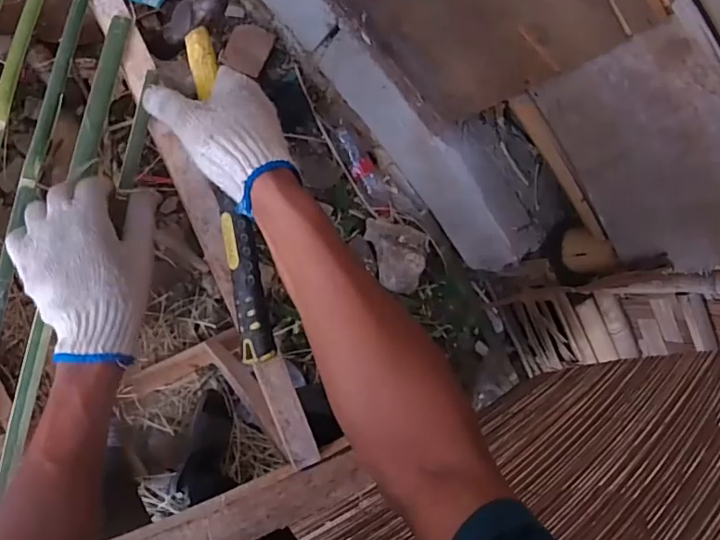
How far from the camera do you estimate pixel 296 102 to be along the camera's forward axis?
1.316 m

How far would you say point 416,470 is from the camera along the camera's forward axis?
34.5 centimetres

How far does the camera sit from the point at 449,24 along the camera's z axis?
3.080 feet

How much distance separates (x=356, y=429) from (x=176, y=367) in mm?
932

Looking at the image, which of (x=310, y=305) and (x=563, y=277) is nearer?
(x=310, y=305)

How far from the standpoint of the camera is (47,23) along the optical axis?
3.640ft

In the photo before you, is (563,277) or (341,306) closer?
(341,306)

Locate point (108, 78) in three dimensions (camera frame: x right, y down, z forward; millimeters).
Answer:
(-204, -169, 436)

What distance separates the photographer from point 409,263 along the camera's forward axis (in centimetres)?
133.0

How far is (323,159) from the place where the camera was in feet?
4.449

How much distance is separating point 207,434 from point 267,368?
0.767 meters

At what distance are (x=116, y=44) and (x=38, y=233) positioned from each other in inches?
7.35

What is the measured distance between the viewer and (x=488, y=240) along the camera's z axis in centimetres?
122.6

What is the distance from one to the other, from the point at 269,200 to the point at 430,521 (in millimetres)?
238

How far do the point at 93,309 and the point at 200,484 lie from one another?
2.985ft

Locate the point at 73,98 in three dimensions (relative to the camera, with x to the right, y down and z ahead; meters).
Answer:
(-0.626, -0.405, 1.141)

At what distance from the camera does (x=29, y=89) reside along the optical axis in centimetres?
108.3

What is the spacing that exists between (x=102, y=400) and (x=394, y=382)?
211mm

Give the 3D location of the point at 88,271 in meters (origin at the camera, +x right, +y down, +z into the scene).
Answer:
(-0.196, 0.000, 0.381)

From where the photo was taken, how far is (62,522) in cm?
32.3
